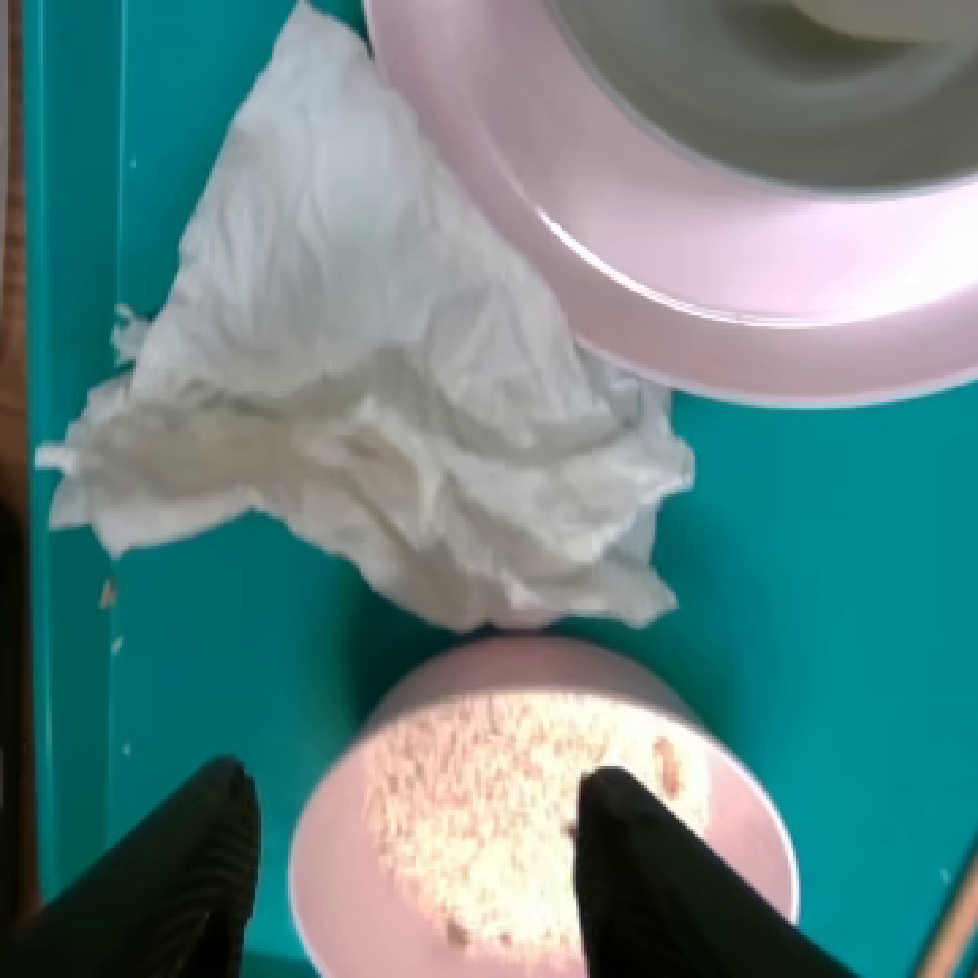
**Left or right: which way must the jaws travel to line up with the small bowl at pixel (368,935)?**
left

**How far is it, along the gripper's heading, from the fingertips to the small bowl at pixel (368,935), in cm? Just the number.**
8.8

